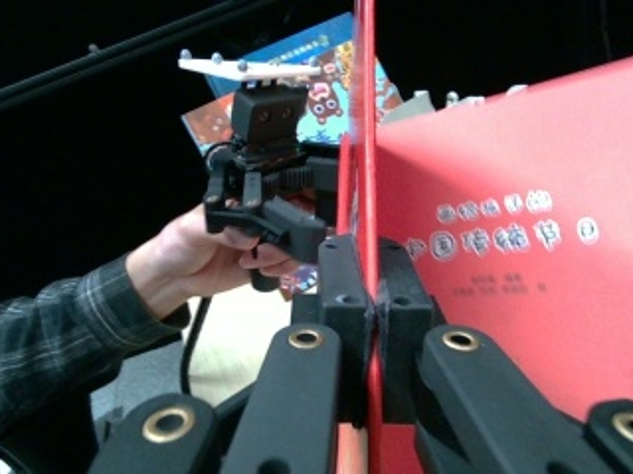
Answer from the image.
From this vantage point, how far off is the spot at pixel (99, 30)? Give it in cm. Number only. 102.7
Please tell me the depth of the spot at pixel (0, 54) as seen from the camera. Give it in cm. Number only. 98.7
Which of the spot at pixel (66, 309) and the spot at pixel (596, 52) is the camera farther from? spot at pixel (596, 52)
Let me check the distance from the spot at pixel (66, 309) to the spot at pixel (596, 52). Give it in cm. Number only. 167.2
